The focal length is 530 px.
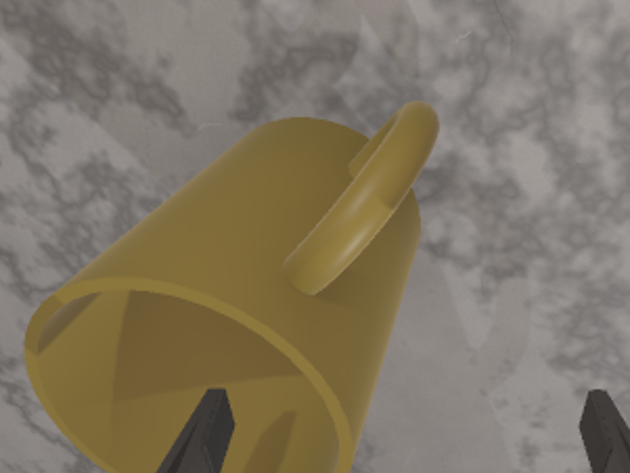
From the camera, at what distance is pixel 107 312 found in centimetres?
15.1

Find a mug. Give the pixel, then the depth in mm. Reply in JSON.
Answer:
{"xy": [241, 268], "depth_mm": 109}

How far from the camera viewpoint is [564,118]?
0.142 meters

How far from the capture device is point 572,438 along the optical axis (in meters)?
0.210

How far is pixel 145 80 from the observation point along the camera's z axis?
18.5cm
